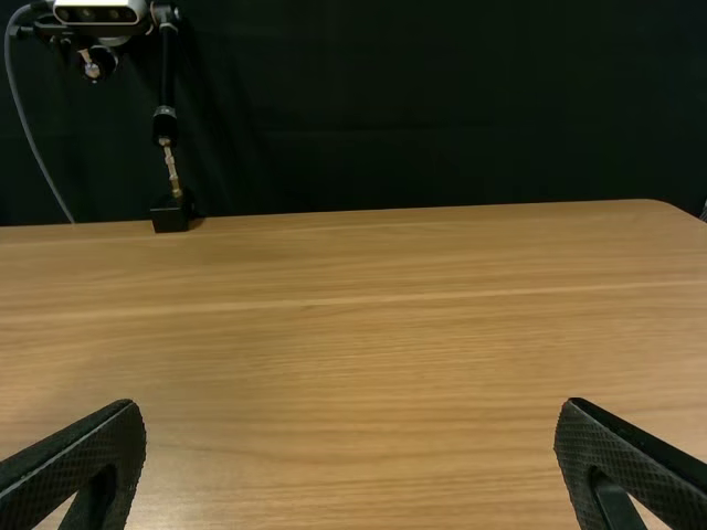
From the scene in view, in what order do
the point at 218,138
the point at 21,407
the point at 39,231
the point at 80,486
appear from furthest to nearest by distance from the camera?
the point at 218,138 > the point at 39,231 > the point at 21,407 > the point at 80,486

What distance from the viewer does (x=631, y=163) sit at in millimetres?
727

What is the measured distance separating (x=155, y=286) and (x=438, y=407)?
0.322 m

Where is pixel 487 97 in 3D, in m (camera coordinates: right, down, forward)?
(0.222, -0.267, 0.670)

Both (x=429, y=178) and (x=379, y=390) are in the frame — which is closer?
(x=379, y=390)

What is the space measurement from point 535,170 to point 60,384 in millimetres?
720

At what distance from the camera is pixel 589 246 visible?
1.657 ft

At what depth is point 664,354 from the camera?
0.342m

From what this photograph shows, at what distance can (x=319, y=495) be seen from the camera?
0.822 feet

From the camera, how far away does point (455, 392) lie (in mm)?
317

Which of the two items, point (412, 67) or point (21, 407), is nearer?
point (21, 407)

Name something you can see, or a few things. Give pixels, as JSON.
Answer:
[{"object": "thin grey cable", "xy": [30, 138]}]

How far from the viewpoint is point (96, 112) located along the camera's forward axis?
0.646 metres

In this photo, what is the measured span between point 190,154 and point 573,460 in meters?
0.718

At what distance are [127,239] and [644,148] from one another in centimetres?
82.4

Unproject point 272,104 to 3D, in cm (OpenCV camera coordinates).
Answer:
(-11.5, -25.4, 66.6)

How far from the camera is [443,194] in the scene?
74.1 centimetres

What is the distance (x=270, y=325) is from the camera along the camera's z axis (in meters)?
0.396
